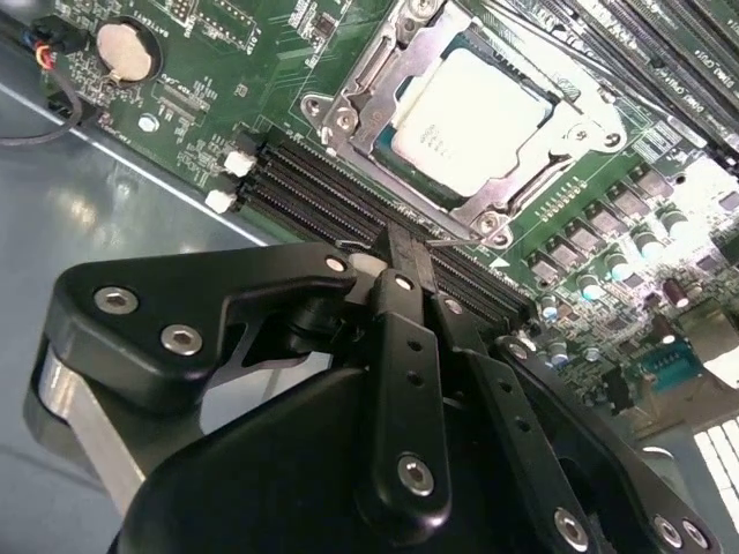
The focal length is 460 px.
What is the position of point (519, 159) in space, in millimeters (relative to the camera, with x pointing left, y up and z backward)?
(-55, 42, -167)

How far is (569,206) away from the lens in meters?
0.184

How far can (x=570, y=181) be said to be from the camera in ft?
0.582

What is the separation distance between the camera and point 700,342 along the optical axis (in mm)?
193

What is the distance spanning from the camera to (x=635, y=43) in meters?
0.144

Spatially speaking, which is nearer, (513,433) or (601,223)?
(513,433)

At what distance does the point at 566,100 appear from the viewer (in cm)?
15.3

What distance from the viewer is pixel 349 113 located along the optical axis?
168 mm

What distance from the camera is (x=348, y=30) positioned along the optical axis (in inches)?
6.11

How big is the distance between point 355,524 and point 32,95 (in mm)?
208

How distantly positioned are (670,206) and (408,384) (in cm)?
15.3

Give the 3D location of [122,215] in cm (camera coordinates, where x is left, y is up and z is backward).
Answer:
(10.6, 2.5, -19.7)

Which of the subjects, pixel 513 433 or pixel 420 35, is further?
pixel 420 35

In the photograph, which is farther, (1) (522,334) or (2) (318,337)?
(1) (522,334)

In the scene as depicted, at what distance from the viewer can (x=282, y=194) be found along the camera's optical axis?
19.5 cm

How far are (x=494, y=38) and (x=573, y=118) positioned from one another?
38 mm

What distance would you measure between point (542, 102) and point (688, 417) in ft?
0.528

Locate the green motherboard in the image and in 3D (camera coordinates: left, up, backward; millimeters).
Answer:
[219,110], at (58, 64, -179)
